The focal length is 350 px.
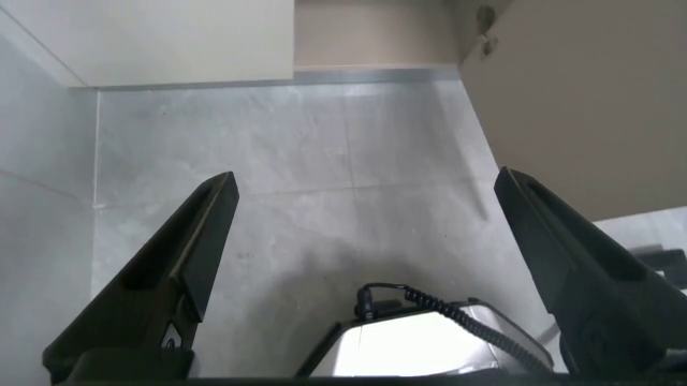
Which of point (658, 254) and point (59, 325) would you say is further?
point (658, 254)

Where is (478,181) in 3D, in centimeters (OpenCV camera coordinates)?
(33.1, -4.1, 85.2)

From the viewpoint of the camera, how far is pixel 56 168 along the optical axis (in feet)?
2.034

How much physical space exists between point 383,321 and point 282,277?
0.961 ft

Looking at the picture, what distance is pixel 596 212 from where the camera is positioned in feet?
1.762

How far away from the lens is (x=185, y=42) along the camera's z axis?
1.894 feet

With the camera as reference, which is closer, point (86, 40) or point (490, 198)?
point (86, 40)

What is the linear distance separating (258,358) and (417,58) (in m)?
0.708

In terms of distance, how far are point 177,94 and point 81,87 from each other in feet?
0.582

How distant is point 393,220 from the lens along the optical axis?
805 mm

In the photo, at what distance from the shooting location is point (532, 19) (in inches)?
21.95

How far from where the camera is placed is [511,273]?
0.826 meters

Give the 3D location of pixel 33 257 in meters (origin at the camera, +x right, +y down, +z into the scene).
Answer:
(-0.483, 0.093, 0.546)

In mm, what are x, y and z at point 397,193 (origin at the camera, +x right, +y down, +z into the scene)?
(129, -11, 818)

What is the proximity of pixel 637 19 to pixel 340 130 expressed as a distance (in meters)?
0.547

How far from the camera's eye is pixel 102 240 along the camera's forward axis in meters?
0.706

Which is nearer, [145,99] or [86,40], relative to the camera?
[86,40]

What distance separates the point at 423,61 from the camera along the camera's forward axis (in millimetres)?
751

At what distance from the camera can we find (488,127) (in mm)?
726

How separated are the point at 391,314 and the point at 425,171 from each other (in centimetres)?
40.8

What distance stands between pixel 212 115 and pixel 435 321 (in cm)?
62.8
